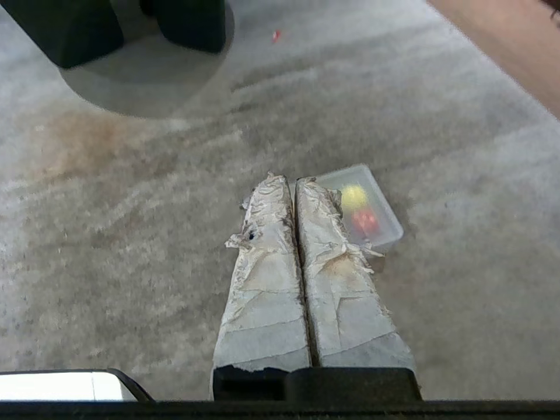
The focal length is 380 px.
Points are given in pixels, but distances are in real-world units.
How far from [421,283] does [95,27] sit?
1199 millimetres

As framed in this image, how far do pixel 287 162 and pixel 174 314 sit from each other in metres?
0.448

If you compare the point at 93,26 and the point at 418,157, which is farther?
the point at 93,26

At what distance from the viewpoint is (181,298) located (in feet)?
2.494

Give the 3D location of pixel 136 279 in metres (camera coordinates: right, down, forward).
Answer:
(-0.310, 0.149, 0.790)

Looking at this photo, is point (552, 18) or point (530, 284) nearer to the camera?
point (530, 284)

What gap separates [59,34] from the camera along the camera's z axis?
3.659ft

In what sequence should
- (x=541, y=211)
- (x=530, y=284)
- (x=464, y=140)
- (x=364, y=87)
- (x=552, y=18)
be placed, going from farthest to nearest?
(x=552, y=18) → (x=364, y=87) → (x=464, y=140) → (x=541, y=211) → (x=530, y=284)

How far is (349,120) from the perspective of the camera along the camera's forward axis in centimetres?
101.3

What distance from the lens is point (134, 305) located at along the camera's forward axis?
2.489ft

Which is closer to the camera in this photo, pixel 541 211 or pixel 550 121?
pixel 541 211

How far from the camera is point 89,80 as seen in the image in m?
1.187

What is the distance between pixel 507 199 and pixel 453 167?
13.3 cm

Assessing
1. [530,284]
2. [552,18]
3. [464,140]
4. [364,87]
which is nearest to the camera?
[530,284]

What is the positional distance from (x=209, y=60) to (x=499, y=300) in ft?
3.377

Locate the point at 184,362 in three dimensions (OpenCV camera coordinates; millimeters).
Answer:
(-179, 286, 691)

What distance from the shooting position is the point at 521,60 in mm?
1123

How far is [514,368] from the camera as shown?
2.192ft

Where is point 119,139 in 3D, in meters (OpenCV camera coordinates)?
(-0.451, -0.196, 1.028)

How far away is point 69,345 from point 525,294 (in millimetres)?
893

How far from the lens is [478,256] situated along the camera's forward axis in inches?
30.83

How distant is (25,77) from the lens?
1226mm

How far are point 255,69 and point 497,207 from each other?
2.517ft
